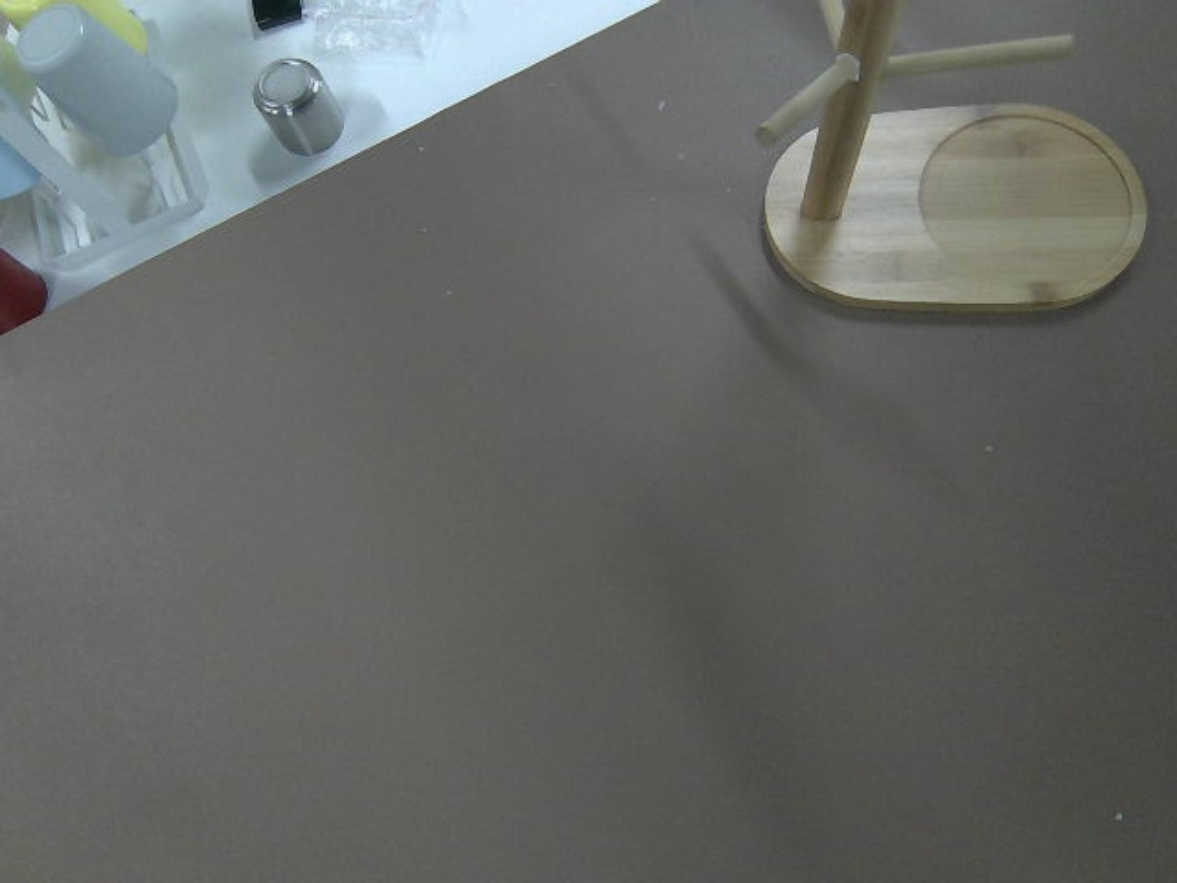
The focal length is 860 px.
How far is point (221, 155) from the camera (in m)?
0.709
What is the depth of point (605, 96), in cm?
56.9
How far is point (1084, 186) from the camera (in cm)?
50.5
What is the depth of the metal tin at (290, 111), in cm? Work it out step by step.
Actual size ≈ 5.6 cm
Edge pixels: (268, 125), (329, 87)
Size in pixels = √((329 − 268)² + (125 − 87)²) = 72 px
Distance from the camera = focal length × actual size / size in pixels = 860 × 5.6 / 72 = 66.9 cm
